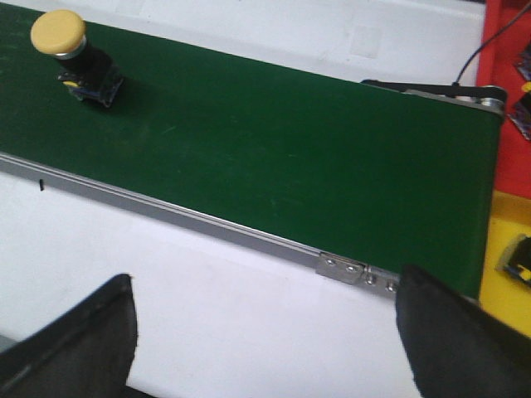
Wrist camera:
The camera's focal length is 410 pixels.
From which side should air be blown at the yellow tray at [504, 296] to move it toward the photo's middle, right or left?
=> right
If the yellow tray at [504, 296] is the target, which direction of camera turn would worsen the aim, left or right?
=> left
